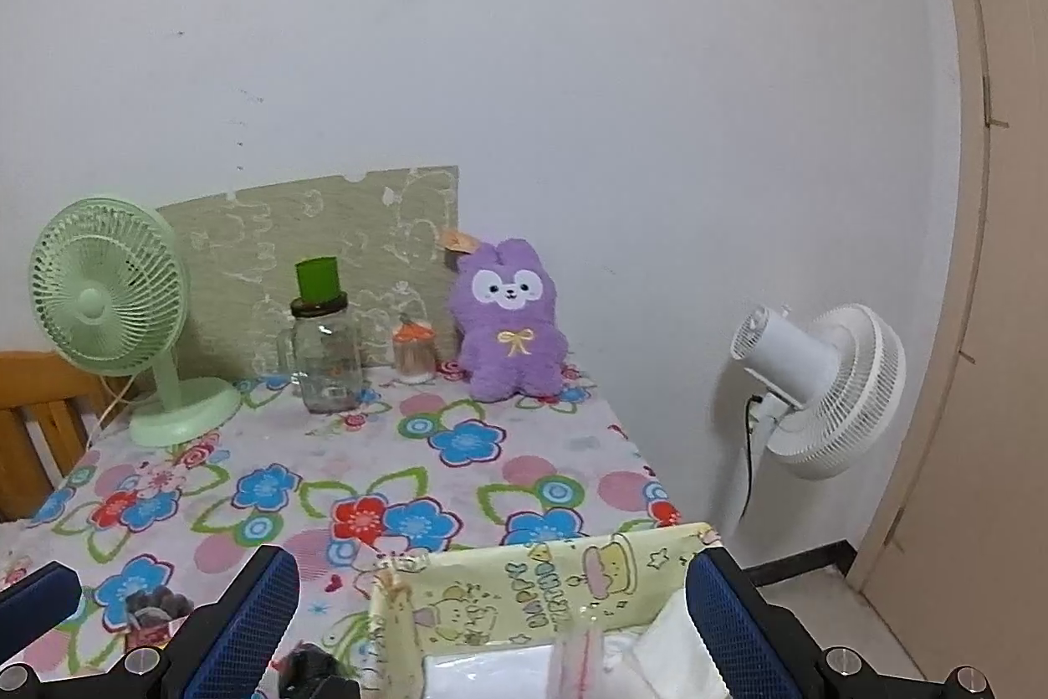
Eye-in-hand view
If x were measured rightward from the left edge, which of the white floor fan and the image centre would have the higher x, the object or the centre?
the object
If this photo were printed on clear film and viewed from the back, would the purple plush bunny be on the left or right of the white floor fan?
right
